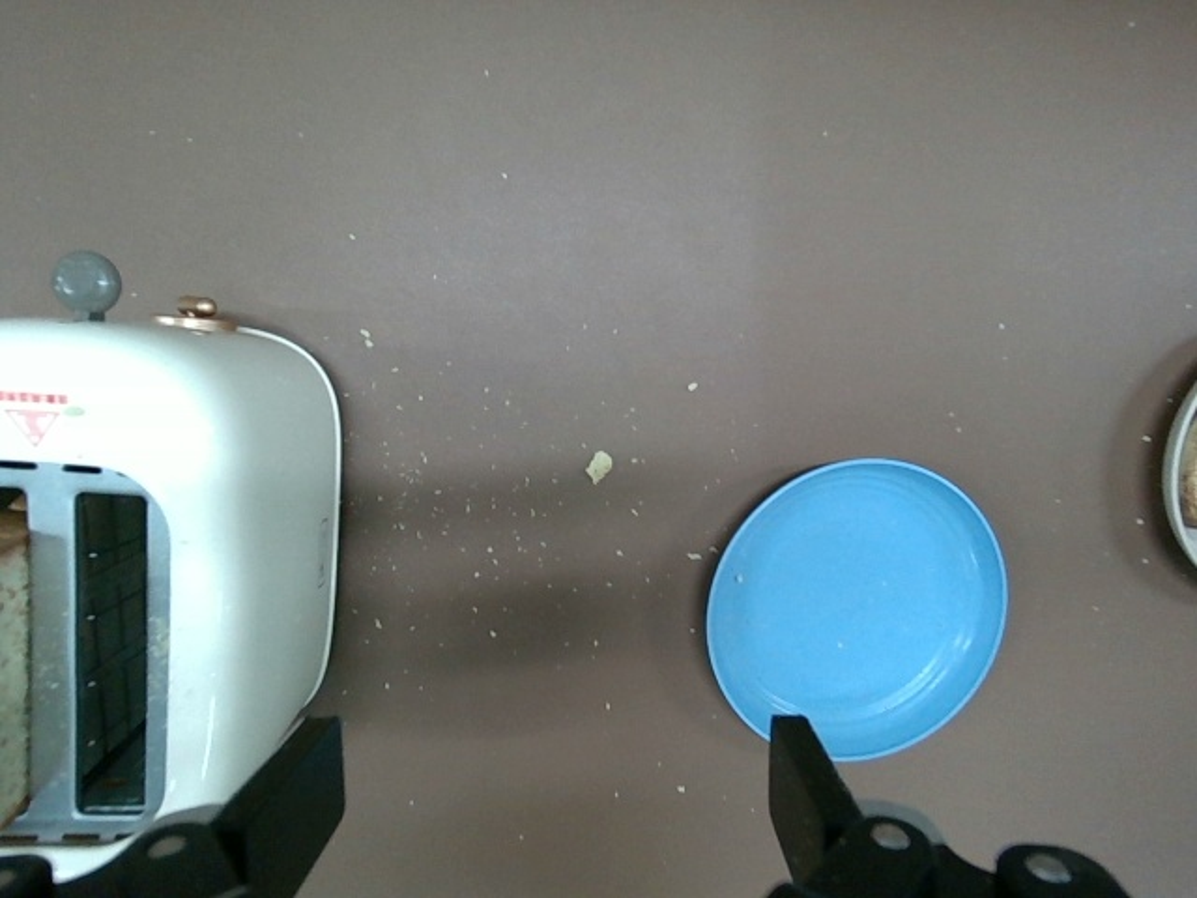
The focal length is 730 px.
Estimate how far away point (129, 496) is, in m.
0.296
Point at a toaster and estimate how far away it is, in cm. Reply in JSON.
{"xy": [173, 440], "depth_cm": 26.5}
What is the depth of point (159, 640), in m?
0.275
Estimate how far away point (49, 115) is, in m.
0.387
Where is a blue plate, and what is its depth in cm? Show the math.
Pixel: (857, 607)
Edges: (721, 563), (996, 650)
Size in pixels = sqrt((996 - 721)^2 + (650 - 563)^2) = 288 px
Actual size: about 19.3 cm
Distance from the camera = focal length * actual size / size in pixels = 730 * 19.3 / 288 = 48.9 cm
